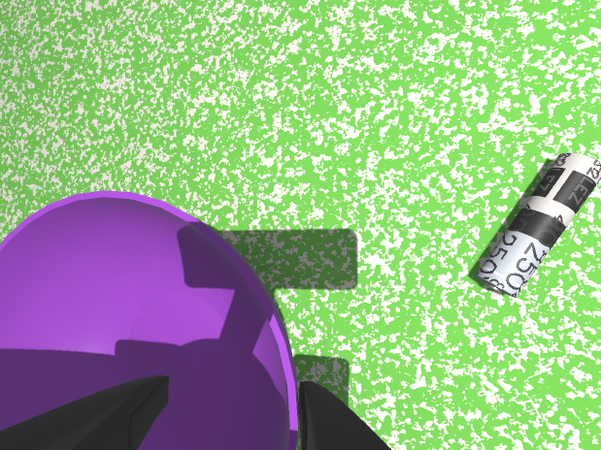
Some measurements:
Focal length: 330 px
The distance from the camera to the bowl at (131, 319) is 8.1 inches.
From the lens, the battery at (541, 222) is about 5.8 inches away.
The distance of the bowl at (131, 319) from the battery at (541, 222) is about 8.9 inches.
